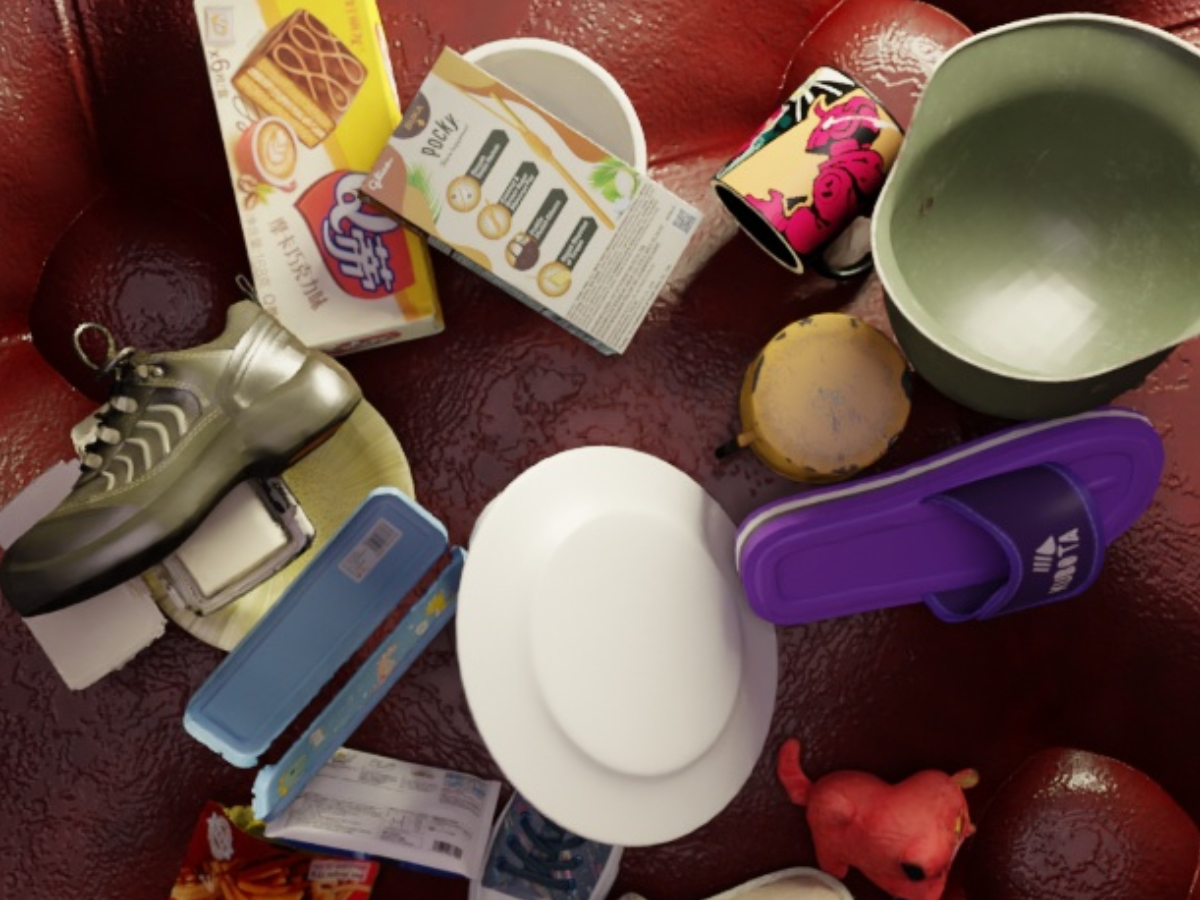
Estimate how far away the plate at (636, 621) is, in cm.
108.4
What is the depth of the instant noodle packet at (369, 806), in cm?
113.6
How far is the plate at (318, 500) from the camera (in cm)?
115.7
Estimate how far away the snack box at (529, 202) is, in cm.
110.2
